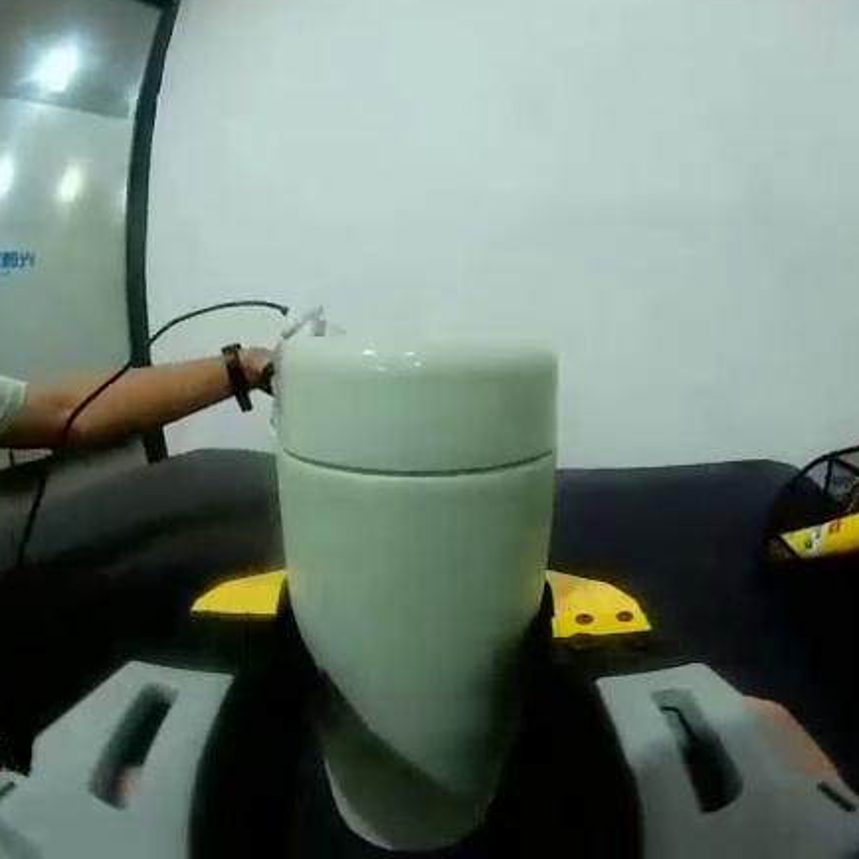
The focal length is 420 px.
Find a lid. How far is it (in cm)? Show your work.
Pixel: (440, 404)
Edge pixels: (412, 471), (418, 344)
Span in the image = sqrt((418 - 412)^2 + (471 - 344)^2) = 127 px
True span: about 2.0 cm
Depth = focal length * true span / span in the image = 420 * 2.0 / 127 = 6.6 cm
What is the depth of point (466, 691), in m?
0.070
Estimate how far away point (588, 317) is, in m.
0.557
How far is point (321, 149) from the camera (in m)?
0.680
